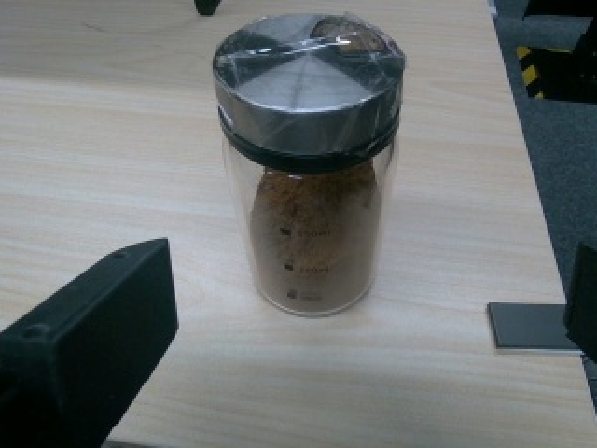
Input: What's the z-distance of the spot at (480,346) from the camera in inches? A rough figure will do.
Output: 6 in.
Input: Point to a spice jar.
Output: (310,168)
